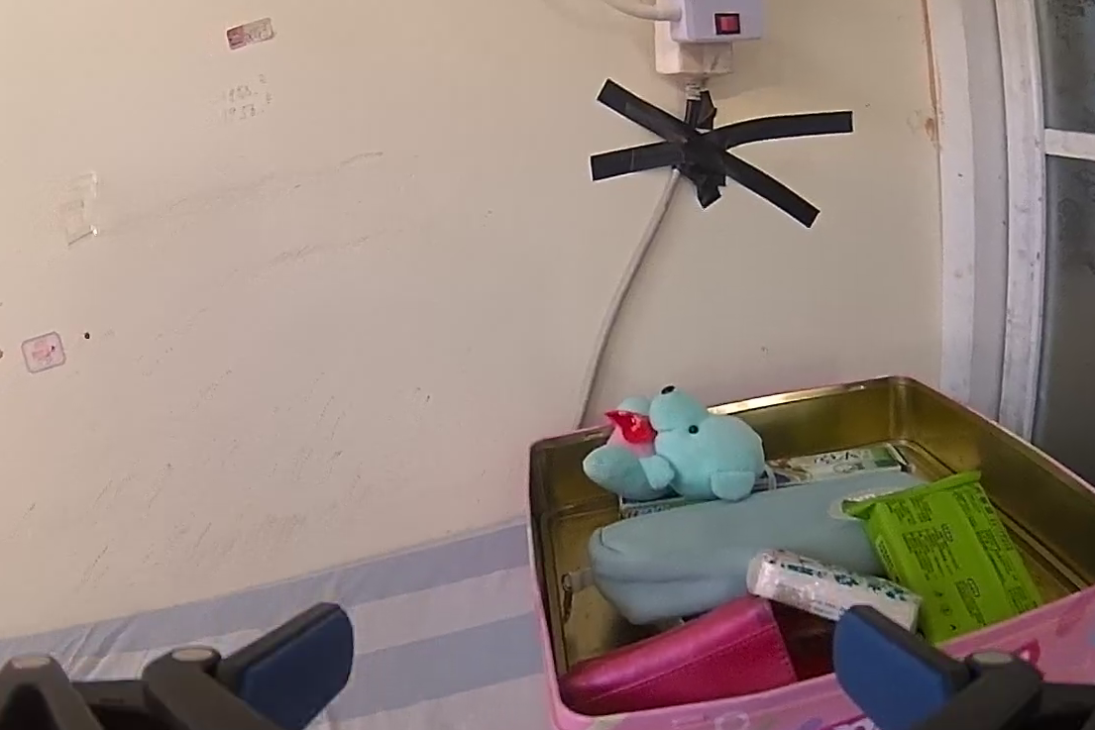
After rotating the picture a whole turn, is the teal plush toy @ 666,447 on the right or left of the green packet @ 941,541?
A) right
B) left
B
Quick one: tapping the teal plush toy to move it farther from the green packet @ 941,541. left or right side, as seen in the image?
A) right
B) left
A
